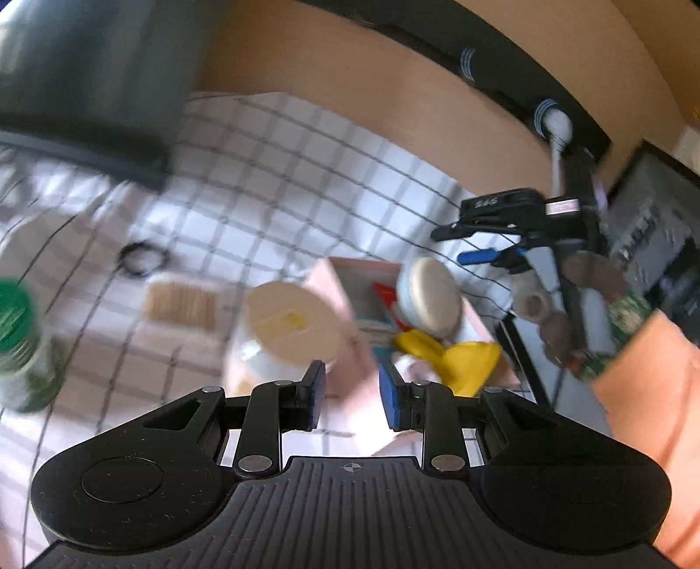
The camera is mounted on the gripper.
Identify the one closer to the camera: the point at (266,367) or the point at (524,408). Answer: point at (524,408)
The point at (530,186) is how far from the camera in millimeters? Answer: 426
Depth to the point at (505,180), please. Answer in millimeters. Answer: 423
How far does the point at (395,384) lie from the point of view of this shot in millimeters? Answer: 111
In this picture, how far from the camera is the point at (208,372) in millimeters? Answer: 260
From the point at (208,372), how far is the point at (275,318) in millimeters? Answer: 104
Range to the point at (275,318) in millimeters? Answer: 209
